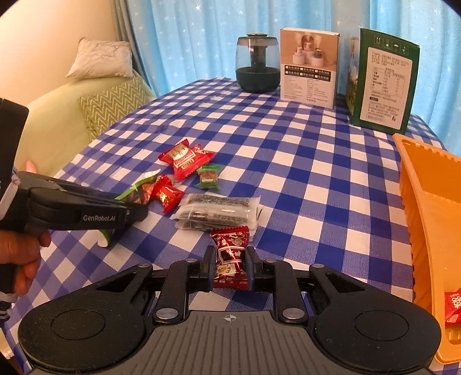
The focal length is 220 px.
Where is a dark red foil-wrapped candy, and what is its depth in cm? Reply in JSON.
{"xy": [230, 257], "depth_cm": 13.6}
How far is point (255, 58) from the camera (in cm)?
48.8
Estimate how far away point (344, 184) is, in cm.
24.8
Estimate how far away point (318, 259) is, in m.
0.182
